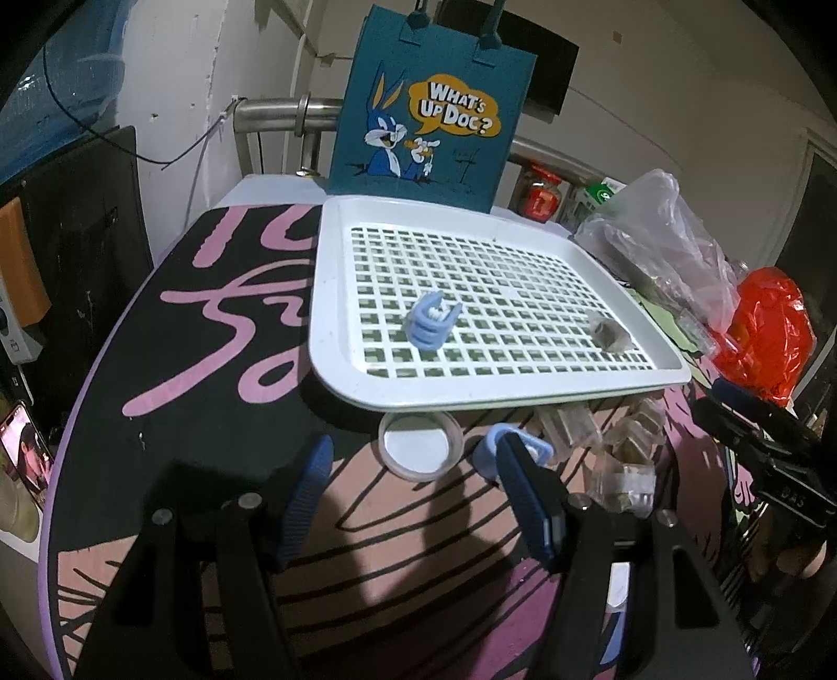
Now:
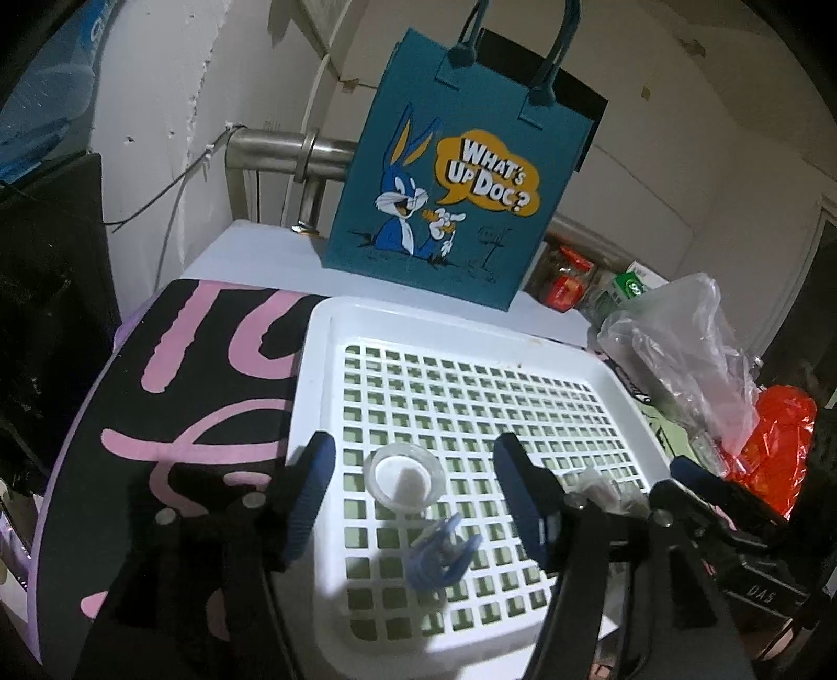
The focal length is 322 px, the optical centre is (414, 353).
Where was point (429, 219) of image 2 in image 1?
[410, 147]
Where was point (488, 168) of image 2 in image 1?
[453, 102]
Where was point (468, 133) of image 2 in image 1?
[433, 77]
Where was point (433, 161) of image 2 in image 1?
[407, 102]
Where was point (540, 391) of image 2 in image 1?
[516, 258]
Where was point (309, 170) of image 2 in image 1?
[306, 125]
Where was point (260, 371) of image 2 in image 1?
[287, 247]
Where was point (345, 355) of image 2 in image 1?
[351, 233]
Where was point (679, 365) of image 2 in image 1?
[653, 253]
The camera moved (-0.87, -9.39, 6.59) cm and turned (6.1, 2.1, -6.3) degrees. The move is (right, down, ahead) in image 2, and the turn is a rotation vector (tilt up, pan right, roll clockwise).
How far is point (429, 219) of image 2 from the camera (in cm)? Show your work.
In image 1: (410, 147)
Lens distortion: too large to triangulate
Depth by eye ≈ 36.0 cm
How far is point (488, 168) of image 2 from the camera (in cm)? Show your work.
In image 1: (453, 102)
Lens distortion: too large to triangulate
Depth by eye ≈ 33.2 cm
